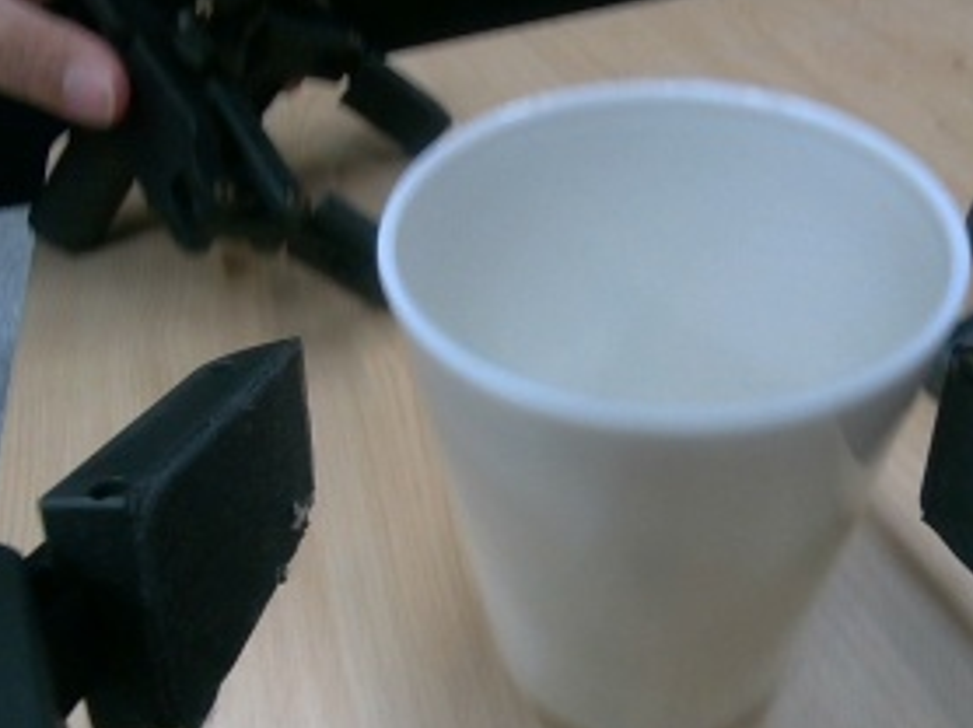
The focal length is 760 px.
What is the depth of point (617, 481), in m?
0.081
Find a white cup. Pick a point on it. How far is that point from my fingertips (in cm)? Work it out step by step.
Where the fingertips would meet: pixel (601, 393), depth ≈ 11.2 cm
White cup: pixel (673, 253), depth ≈ 13.6 cm
Forward = object depth − fingertip depth = 13.6 − 11.2 = 2.4 cm
Right of the fingertips ≈ 1.5 cm
Down from the fingertips ≈ -2.4 cm
Distance = √(forward² + right² + down²) = √(2.4² + 1.5² + (-2.4)²) = 3.7 cm
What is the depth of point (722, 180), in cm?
12.6
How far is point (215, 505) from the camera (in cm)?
7.1
